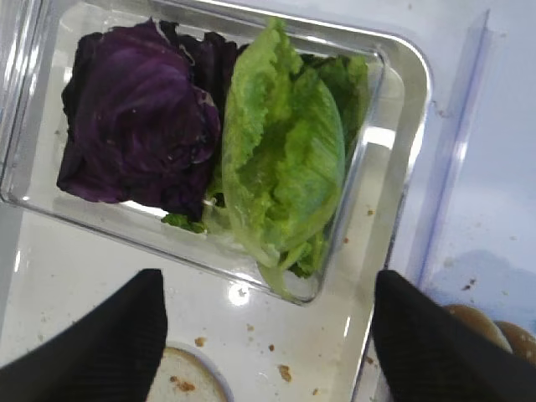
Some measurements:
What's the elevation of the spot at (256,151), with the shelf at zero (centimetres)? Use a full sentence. The spot at (256,151) is 4.5cm above the shelf.
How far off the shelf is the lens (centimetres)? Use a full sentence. The camera is 26.0cm above the shelf.
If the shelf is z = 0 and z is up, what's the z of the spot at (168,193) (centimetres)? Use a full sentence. The spot at (168,193) is 2.6cm above the shelf.
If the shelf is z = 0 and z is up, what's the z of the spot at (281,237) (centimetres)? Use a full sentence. Measured up from the shelf, the spot at (281,237) is at 4.3cm.
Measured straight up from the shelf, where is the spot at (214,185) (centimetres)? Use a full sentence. Measured up from the shelf, the spot at (214,185) is at 1.7cm.
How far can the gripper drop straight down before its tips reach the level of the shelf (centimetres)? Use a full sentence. The tool tip's height over the shelf is 14.3cm.
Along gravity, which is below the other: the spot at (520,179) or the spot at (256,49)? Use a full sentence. The one that's lower is the spot at (520,179).
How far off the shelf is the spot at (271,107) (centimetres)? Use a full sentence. Relative to the shelf, the height of the spot at (271,107) is 5.1cm.
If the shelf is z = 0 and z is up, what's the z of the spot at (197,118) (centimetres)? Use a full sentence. Measured up from the shelf, the spot at (197,118) is at 4.8cm.
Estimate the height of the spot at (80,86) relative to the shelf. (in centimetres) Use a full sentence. Relative to the shelf, the height of the spot at (80,86) is 3.6cm.
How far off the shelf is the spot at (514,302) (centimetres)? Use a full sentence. Relative to the shelf, the height of the spot at (514,302) is 0.0cm.
